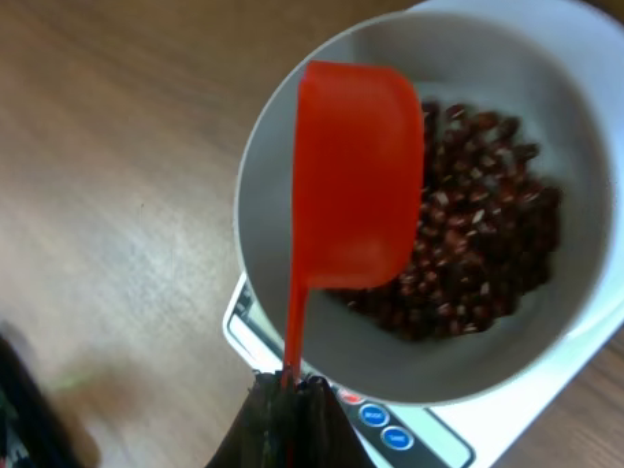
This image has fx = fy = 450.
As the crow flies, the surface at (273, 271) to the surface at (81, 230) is 11.0 inches.
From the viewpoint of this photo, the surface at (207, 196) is 11.7 inches away.
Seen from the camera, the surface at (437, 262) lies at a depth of 6.5 inches.
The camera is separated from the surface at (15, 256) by 17.6 inches.
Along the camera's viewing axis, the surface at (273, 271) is 6.7 inches out.
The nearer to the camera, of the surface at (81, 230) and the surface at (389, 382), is the surface at (389, 382).
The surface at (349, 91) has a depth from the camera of 3.9 inches.
